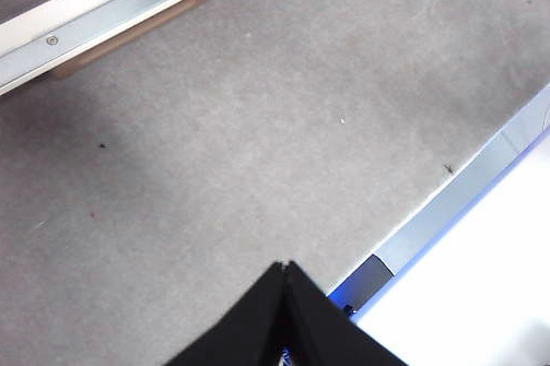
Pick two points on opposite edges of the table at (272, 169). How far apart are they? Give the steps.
Actual span ≈ 23.8 cm
Endpoints: (183, 15), (336, 280)
Span in pixels = √((336 - 183)² + (280 - 15)²) = 306 px
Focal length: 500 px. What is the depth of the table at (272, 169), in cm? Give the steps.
Distance = focal length × actual span / span in pixels = 500 × 23.8 / 306 = 38.9 cm
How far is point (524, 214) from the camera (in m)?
0.43
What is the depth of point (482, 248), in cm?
41.1
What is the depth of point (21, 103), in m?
0.35
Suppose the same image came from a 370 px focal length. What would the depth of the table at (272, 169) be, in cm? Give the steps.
Distance = focal length × actual span / span in pixels = 370 × 23.8 / 306 = 28.8 cm
